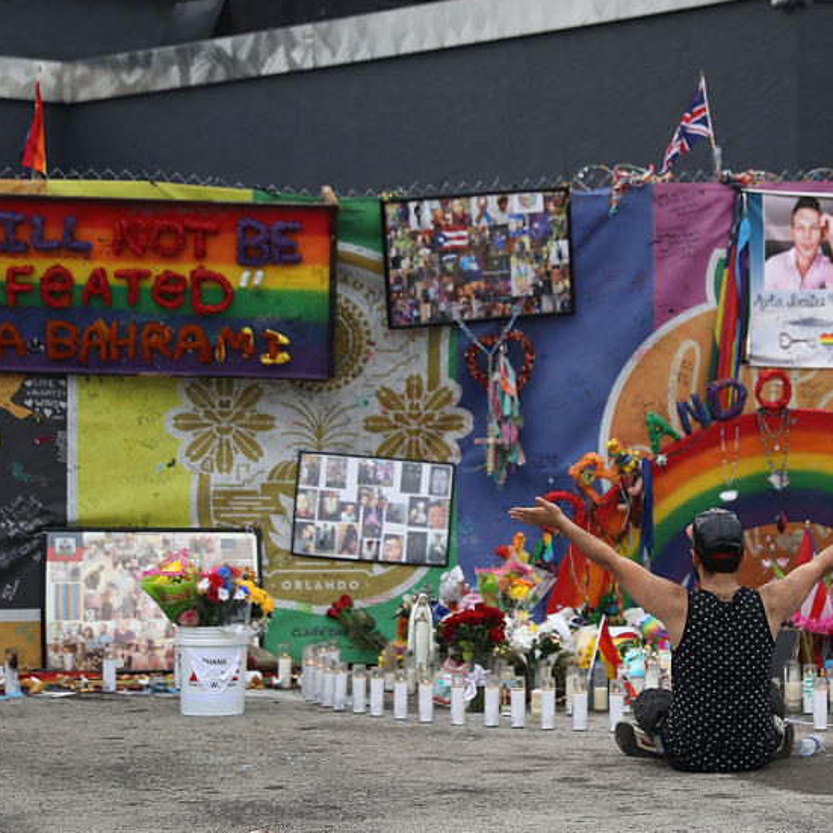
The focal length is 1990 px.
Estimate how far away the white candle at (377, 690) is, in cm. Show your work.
Endpoints: (376, 669), (376, 717)
True size ≈ 26.5 cm
Apparent size = 717 - 669 = 48 px
Depth = focal length · true size / apparent size = 1990 · 26.5 / 48 = 1098.6 cm
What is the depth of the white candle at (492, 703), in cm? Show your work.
Endpoints: (491, 680), (491, 727)
True size ≈ 24.5 cm
Apparent size = 727 - 680 = 47 px
Depth = focal length · true size / apparent size = 1990 · 24.5 / 47 = 1037.3 cm
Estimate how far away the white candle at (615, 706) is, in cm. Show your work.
Endpoints: (613, 680), (613, 731)
True size ≈ 26.7 cm
Apparent size = 731 - 680 = 51 px
Depth = focal length · true size / apparent size = 1990 · 26.7 / 51 = 1041.8 cm
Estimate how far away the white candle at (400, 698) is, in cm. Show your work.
Endpoints: (402, 670), (399, 719)
True size ≈ 26.8 cm
Apparent size = √((402 - 399)² + (719 - 670)²) = 49 px
Depth = focal length · true size / apparent size = 1990 · 26.8 / 49 = 1088.4 cm
